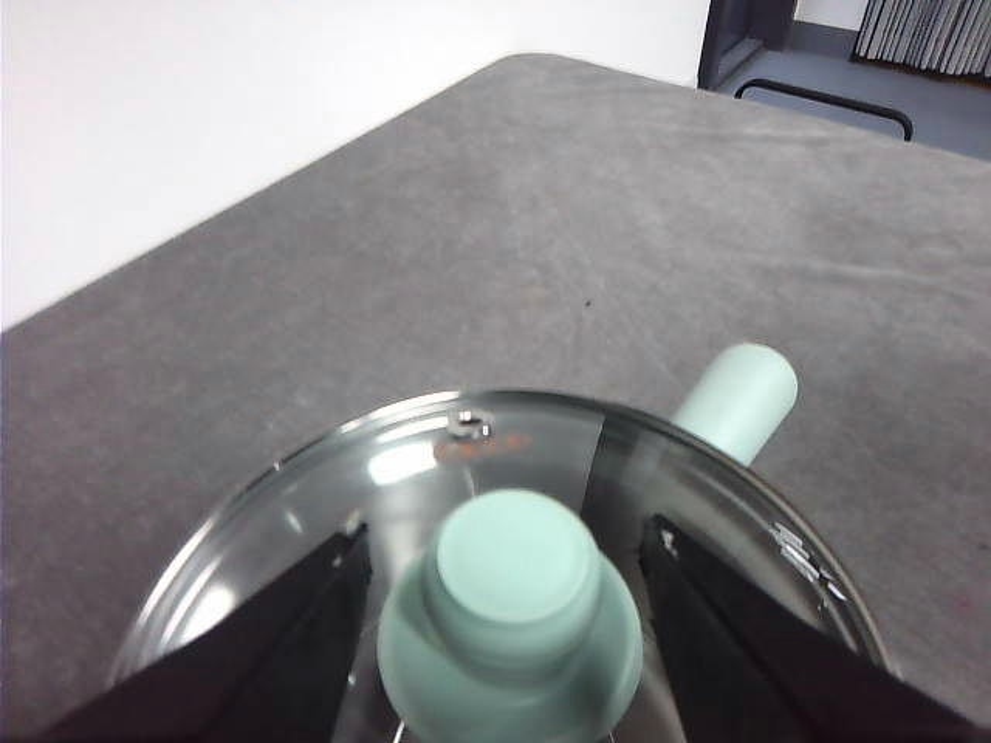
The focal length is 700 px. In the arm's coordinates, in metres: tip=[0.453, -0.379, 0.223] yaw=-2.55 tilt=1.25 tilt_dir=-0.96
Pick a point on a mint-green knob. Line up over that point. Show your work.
Mint-green knob: pixel (511, 582)
Where the gripper would land: (512, 541)
Offset right in the picture ≈ 0.000 m
Offset up in the picture ≈ -0.009 m
Picture right, in the arm's axes = (cos(yaw), sin(yaw)) = (cos(-2.55), sin(-2.55)) = (-0.830, -0.558)
Picture up, in the arm's axes = (-sin(yaw), cos(yaw)) = (0.558, -0.830)
Move = offset right * picture right + offset up * picture up = 0.000 * (-0.830, -0.558) + (-0.009) * (0.558, -0.830) = (-0.005, 0.007) m
New position = tip + move = (0.453, -0.379) + (-0.005, 0.007) = (0.448, -0.372) m
Length of the move = sqrt((-0.005)^2 + 0.007^2) = 0.009 m
Lined up already (within 0.02 m)? 0.009 < 0.02, so yes
